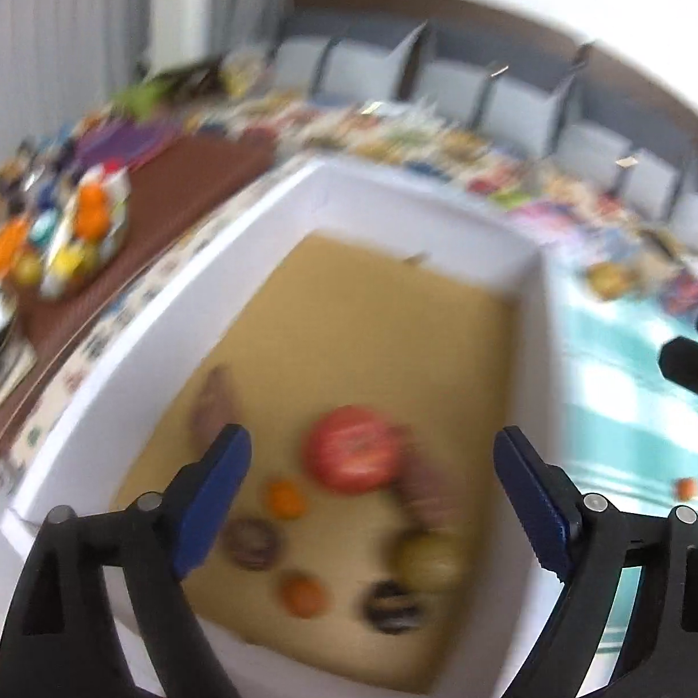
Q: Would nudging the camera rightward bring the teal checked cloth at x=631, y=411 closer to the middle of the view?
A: Yes
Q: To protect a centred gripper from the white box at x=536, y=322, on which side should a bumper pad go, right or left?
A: Right
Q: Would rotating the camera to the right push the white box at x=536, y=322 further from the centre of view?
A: No
